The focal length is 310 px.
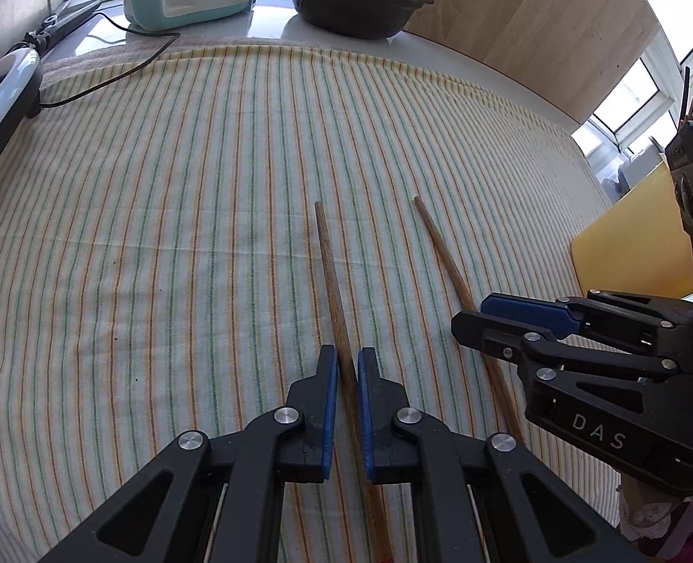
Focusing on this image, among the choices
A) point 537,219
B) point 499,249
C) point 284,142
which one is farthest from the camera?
point 537,219

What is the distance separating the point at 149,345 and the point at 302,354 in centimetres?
6.5

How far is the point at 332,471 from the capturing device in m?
0.11

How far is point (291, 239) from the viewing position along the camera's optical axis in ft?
0.47

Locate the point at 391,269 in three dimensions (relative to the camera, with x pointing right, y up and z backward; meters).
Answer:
(0.023, 0.006, -0.156)

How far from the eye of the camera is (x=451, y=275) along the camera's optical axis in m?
0.17

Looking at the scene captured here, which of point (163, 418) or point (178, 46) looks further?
point (178, 46)

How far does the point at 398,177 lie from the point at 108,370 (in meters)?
0.19

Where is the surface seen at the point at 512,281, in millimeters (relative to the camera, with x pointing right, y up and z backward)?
(111, 0, -184)

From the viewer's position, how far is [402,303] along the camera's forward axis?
0.15 m

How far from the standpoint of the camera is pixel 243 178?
0.15 m

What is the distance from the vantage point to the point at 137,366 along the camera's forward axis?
0.328ft

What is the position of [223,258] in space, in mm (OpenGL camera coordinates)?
(-55, 10, -130)

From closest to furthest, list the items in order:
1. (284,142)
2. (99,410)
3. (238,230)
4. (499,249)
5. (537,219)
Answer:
(99,410) → (238,230) → (284,142) → (499,249) → (537,219)

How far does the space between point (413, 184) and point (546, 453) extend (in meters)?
0.20

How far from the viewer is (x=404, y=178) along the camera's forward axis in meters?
0.19

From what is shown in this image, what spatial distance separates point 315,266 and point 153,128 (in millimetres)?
134

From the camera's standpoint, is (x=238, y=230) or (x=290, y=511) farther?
(x=238, y=230)

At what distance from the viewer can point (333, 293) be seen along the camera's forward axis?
0.460 ft

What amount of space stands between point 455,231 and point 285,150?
115 mm

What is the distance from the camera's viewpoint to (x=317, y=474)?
0.220 ft

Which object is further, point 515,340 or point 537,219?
point 537,219

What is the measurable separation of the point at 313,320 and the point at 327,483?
7.1 cm
